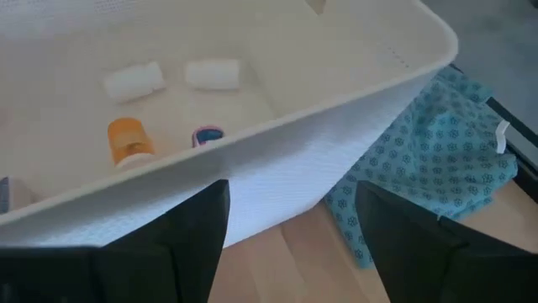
Fingertips to the small white plastic-wrapped roll @ (212, 74): how far? about 28.1 cm
